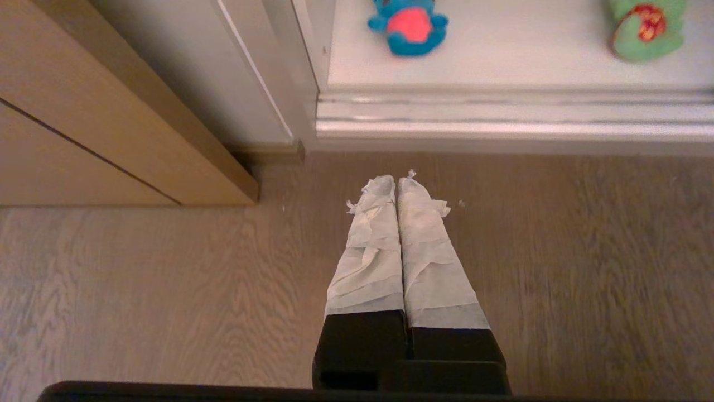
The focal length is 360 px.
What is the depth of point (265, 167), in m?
0.757
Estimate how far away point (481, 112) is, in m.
0.681
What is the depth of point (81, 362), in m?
0.670
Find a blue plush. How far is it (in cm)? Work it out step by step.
Position in the image: (405, 48)
Opposite edges: (370, 27), (445, 27)
Span in pixels = 445 - 370 = 75 px
Real span ≈ 14.3 cm
Depth = focal length * real span / span in pixels = 360 * 14.3 / 75 = 68.6 cm
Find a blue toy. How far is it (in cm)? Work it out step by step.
Position in the image: (405, 20)
Opposite edges: (370, 27), (445, 27)
Span in pixels = 445 - 370 = 75 px
Real span ≈ 14.3 cm
Depth = focal length * real span / span in pixels = 360 * 14.3 / 75 = 68.6 cm
